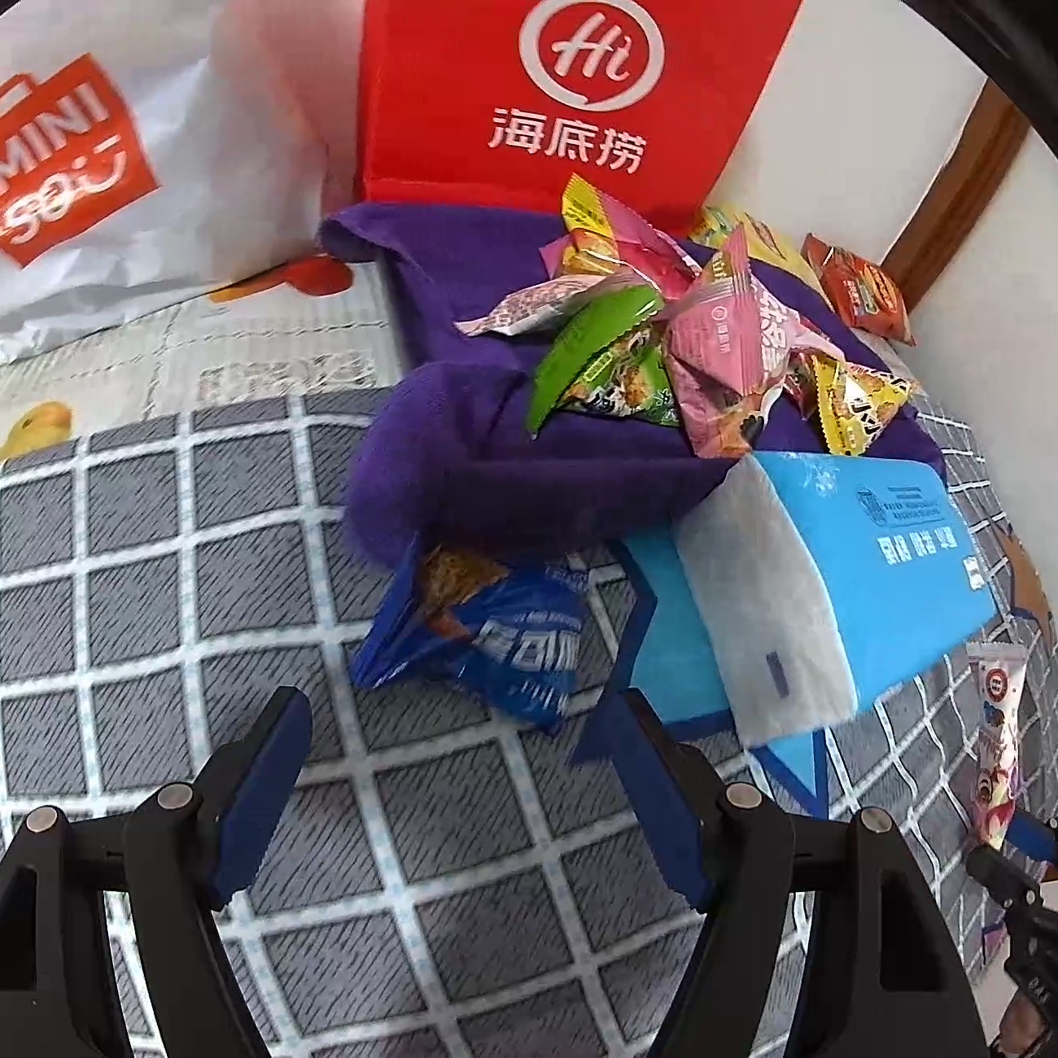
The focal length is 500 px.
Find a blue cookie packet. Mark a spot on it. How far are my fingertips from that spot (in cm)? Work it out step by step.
Where the fingertips would meet: at (459, 697), depth ≈ 13.1 cm
Blue cookie packet: at (496, 630), depth ≈ 13.3 cm
Ahead = object depth - fingertip depth = 13.3 - 13.1 = 0.2 cm
Right of the fingertips ≈ 1.0 cm
Down from the fingertips ≈ -1.8 cm
Straight-line distance = sqrt(ahead^2 + right^2 + down^2) = sqrt(0.2^2 + 1.0^2 + (-1.8)^2) = 2.1 cm
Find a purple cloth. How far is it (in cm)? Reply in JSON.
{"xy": [447, 465], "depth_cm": 13.2}
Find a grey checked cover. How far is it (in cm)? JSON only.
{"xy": [85, 615], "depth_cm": 12.7}
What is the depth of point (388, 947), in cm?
10.4
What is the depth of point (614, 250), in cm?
18.8
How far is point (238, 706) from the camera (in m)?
0.125
